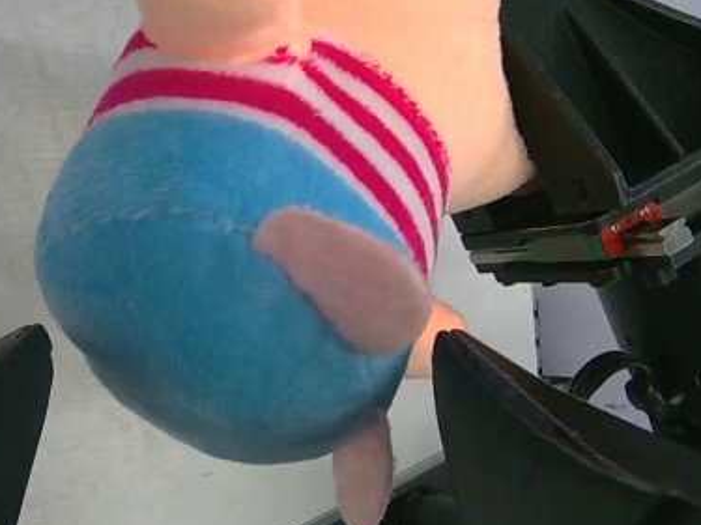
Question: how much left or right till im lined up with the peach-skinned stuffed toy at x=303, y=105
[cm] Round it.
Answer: 1 cm to the right

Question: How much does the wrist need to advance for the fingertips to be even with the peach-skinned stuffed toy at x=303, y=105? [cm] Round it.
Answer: 1 cm

